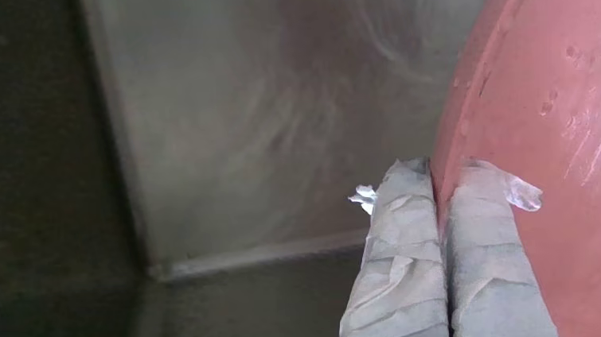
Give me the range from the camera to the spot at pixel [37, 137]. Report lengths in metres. 0.231m.
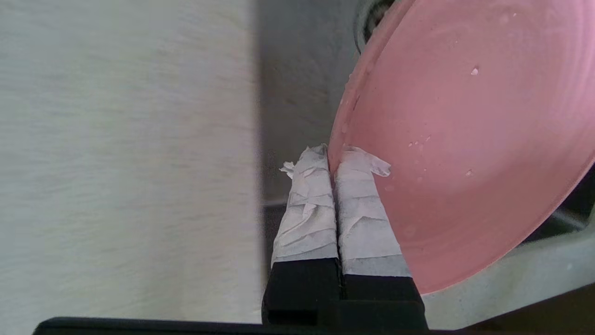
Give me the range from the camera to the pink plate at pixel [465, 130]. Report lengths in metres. 0.173m.
